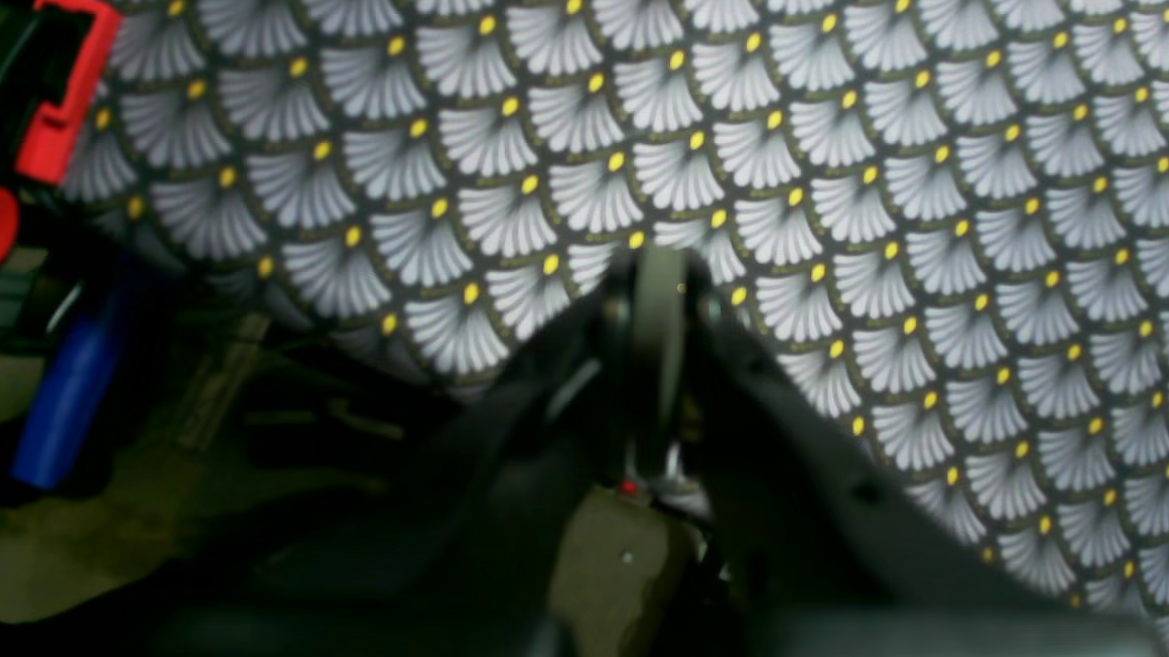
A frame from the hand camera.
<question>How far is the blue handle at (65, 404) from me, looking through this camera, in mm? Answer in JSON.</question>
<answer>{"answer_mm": 178}</answer>
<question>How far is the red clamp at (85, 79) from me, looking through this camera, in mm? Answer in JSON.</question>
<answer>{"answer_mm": 158}</answer>
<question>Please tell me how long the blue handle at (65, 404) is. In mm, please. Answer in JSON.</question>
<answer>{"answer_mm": 79}</answer>
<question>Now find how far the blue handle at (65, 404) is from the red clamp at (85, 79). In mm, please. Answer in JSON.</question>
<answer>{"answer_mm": 105}</answer>
